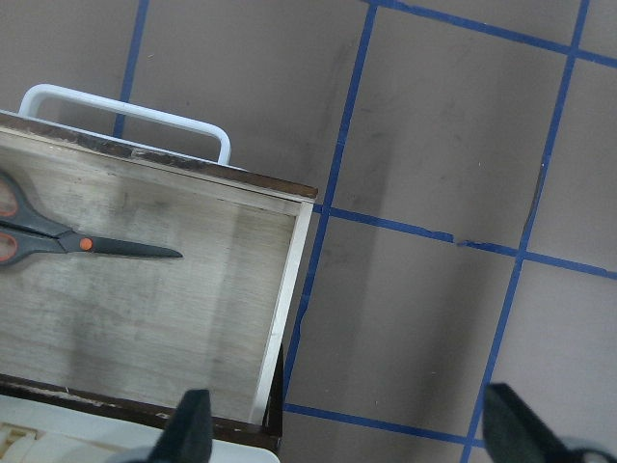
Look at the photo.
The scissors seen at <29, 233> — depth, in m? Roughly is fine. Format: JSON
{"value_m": 0.37}
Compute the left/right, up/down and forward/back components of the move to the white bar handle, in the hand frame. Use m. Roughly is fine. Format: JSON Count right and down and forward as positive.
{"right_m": -0.23, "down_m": -0.15, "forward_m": 0.20}
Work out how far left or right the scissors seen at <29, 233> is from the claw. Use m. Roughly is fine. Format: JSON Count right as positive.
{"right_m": -0.25}
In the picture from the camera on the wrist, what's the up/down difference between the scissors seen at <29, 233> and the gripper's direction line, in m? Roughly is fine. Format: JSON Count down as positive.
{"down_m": -0.03}
